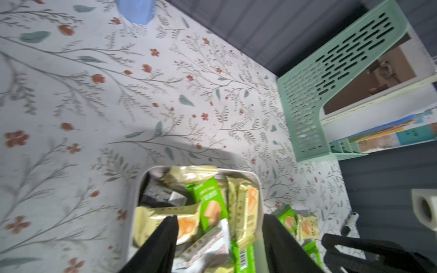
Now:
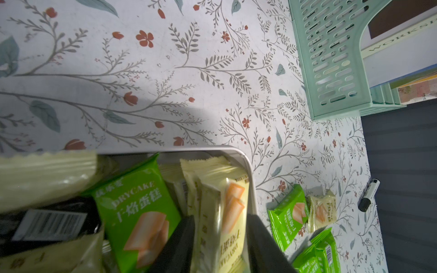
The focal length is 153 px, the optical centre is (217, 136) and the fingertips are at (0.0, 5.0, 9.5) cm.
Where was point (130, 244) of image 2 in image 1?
[206, 214]
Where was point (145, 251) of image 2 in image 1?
[212, 219]
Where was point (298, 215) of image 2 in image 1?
[289, 225]
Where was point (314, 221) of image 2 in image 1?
[301, 232]
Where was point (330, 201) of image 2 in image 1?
[313, 220]
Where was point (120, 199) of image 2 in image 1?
[202, 192]
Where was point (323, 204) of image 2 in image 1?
[307, 221]
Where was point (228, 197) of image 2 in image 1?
[250, 194]
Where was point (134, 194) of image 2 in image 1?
[207, 191]
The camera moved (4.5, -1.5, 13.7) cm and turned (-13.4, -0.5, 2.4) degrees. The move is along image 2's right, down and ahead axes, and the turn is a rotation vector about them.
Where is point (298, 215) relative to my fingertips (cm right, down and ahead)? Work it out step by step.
Same point in image 1: (289, 225)
Lens distortion: small, but non-square pixels can throw off triangulation
Estimated depth ≈ 21.8 cm
Right of the camera ≈ 11.5 cm
Down from the camera ≈ 10.6 cm
Offset = (right, down, depth) - fingertips = (11.5, 10.6, 21.8) - (0.0, 5.0, 9.5) = (11.5, 5.6, 12.3) cm
Between the fingers? no
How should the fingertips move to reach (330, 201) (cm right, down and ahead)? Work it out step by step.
Same point in image 1: (313, 220)
Lens distortion: small, but non-square pixels can throw off triangulation
Estimated depth ≈ 26.3 cm
Right of the camera ≈ 19.4 cm
Down from the camera ≈ 10.5 cm
Offset = (right, down, depth) - fingertips = (19.4, 10.5, 26.3) - (0.0, 5.0, 9.5) = (19.4, 5.5, 16.8) cm
Between the fingers? no
